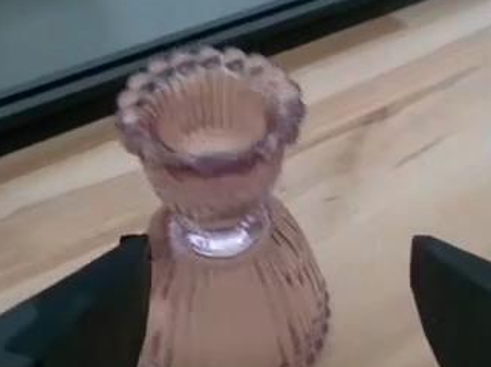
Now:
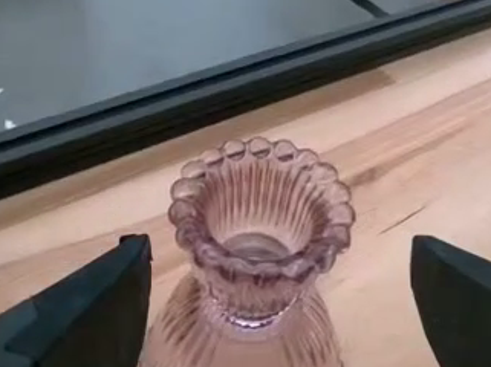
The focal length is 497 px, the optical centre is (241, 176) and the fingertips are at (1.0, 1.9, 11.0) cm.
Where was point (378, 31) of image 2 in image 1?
out of view
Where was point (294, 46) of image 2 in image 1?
out of view
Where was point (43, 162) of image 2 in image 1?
[58, 112]
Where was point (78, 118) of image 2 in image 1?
[91, 69]
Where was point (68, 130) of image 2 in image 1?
[81, 80]
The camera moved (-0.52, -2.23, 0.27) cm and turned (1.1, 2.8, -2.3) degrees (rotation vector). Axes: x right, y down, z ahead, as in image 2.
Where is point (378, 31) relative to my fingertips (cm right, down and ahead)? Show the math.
Same point in image 1: out of view, so can't triangulate
Estimated depth ≈ 29.1 cm
Right of the camera = (x - centre x) * depth / focal length = (378 - 241) * 29.1 / 497 = 8.0 cm
Down from the camera = (y - centre y) * depth / focal length = (31 - 176) * 29.1 / 497 = -8.5 cm
From the fingertips = (right, down, depth) - fingertips = (8.0, -8.5, 29.1) - (1.0, 1.9, 11.0) = (7.0, -10.4, 18.1) cm
Would the fingertips close on that exact spot? no
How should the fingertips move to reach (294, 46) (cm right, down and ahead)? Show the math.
Same point in image 1: out of view, so can't triangulate
Estimated depth ≈ 27.8 cm
Right of the camera = (x - centre x) * depth / focal length = (294 - 241) * 27.8 / 497 = 3.0 cm
Down from the camera = (y - centre y) * depth / focal length = (46 - 176) * 27.8 / 497 = -7.3 cm
From the fingertips = (right, down, depth) - fingertips = (3.0, -7.3, 27.8) - (1.0, 1.9, 11.0) = (2.0, -9.2, 16.8) cm
Would the fingertips close on that exact spot? no
